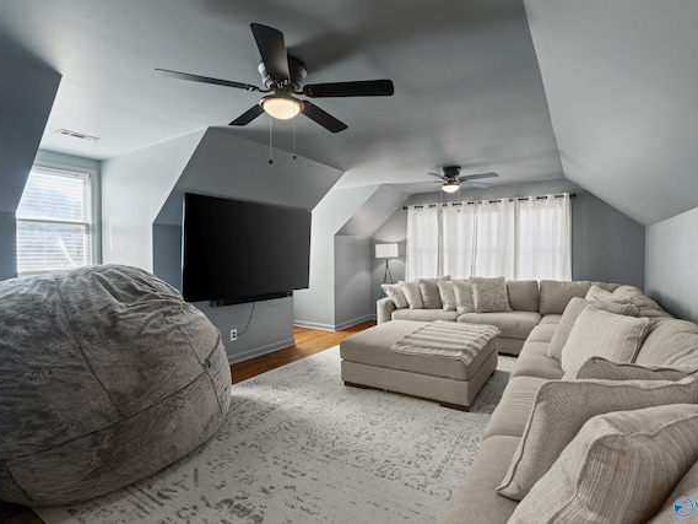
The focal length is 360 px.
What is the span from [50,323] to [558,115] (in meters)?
3.66

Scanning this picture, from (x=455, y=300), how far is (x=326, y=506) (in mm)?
3817

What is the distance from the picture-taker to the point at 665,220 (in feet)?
12.2

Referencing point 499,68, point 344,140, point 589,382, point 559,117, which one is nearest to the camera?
point 589,382

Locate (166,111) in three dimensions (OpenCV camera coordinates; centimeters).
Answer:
(-146, -121, 294)

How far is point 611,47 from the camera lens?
4.83ft

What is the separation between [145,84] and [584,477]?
120 inches

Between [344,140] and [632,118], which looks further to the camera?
[344,140]

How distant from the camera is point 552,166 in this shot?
478 centimetres

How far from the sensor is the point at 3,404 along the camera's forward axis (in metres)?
1.82

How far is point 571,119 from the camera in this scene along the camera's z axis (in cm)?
266

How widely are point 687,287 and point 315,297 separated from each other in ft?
15.7

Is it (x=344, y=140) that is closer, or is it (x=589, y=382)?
(x=589, y=382)

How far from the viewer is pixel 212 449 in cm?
240

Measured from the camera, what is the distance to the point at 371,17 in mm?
1793

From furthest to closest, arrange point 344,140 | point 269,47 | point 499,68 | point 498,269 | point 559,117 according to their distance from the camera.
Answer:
1. point 498,269
2. point 344,140
3. point 559,117
4. point 499,68
5. point 269,47

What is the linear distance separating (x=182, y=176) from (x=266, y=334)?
2.25 meters

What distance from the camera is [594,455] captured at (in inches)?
29.1

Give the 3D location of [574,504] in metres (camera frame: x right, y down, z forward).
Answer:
(0.46, 0.50, 0.73)

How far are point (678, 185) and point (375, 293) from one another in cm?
519

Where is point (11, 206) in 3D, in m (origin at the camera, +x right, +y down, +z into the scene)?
(-3.06, -0.50, 3.36)

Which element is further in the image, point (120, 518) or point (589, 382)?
point (120, 518)

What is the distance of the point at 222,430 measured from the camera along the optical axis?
2655 millimetres
